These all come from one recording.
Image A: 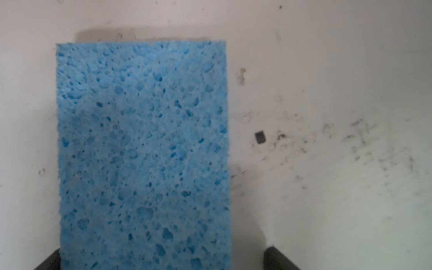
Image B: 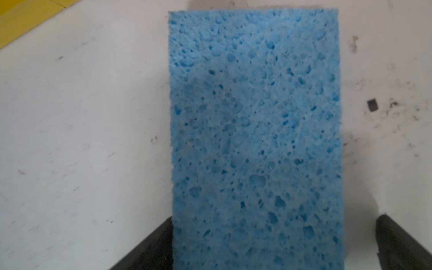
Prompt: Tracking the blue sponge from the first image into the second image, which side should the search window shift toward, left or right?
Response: right

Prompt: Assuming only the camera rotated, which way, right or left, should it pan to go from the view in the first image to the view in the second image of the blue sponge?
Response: left

